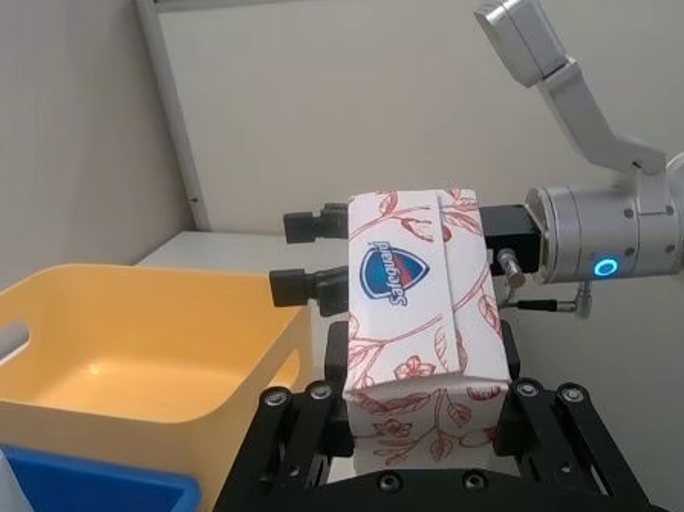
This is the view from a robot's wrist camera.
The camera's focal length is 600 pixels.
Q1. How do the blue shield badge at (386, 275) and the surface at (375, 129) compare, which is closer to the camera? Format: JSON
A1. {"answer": "blue shield badge at (386, 275)"}

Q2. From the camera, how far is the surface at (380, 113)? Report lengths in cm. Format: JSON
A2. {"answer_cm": 81.4}

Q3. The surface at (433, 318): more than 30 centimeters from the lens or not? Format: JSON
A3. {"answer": false}

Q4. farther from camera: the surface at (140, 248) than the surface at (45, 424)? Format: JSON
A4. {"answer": true}

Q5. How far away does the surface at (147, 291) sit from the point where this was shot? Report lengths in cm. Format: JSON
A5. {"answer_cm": 55.5}

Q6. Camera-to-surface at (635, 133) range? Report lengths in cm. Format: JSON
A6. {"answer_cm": 71.0}

